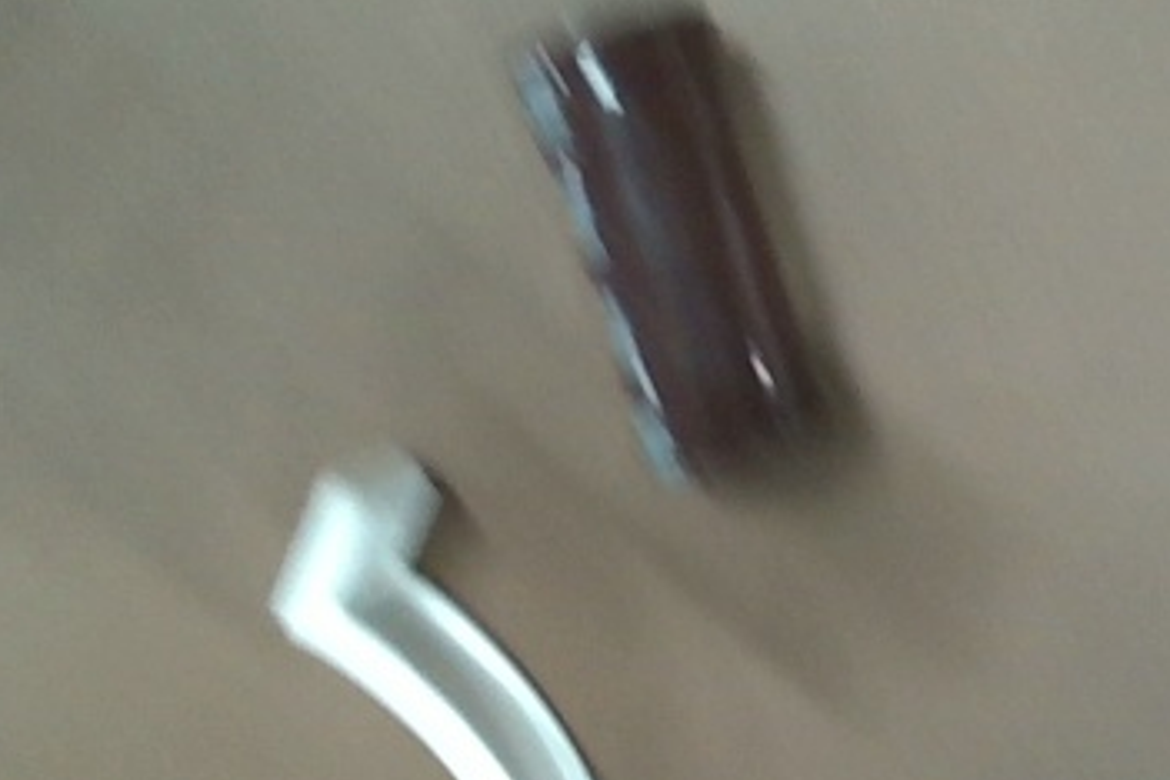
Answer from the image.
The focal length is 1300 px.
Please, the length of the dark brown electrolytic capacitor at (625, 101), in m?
0.061 m.
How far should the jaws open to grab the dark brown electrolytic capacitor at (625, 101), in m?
0.025 m.
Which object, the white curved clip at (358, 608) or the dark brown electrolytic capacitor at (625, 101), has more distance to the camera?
The white curved clip.
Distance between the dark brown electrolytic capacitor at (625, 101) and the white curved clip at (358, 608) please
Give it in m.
0.088 m.
